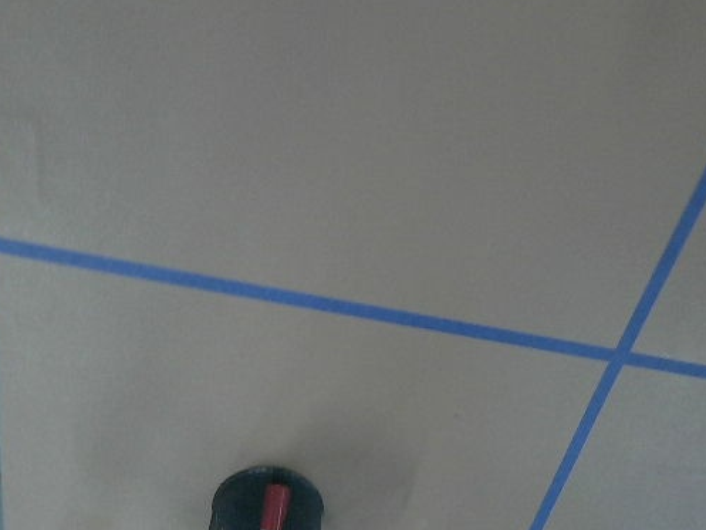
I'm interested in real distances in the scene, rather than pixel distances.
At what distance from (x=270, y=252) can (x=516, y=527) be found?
295 millimetres

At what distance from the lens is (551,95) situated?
1.247 ft

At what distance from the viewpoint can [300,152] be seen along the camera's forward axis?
390mm

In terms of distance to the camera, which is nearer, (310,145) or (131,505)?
(310,145)

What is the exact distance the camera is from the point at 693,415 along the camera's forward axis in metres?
0.469

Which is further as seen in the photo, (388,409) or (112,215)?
(388,409)

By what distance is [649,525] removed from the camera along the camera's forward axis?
1.674 feet

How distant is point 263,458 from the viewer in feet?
1.569

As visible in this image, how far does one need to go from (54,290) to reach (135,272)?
55mm

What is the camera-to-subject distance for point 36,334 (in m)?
0.434

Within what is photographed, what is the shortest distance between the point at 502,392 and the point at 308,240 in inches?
6.88

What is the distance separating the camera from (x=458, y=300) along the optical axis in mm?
430

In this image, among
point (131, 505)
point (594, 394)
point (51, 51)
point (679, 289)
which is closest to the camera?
point (51, 51)

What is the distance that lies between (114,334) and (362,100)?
0.223 metres

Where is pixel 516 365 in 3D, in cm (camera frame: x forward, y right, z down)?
(45.1, 11.2, 6.9)

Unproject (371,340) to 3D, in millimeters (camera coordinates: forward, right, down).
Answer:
(441, 12, 51)

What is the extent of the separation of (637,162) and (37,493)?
47.7 centimetres

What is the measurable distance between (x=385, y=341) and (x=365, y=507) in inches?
5.81

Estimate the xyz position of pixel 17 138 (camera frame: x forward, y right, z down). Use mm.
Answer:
(384, -194, -73)

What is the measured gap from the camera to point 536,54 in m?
0.371

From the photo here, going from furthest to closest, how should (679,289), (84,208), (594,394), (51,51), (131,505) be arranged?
(131,505) → (594,394) → (679,289) → (84,208) → (51,51)

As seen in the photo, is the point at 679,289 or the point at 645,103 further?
the point at 679,289

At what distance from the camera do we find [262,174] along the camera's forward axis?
39.5cm
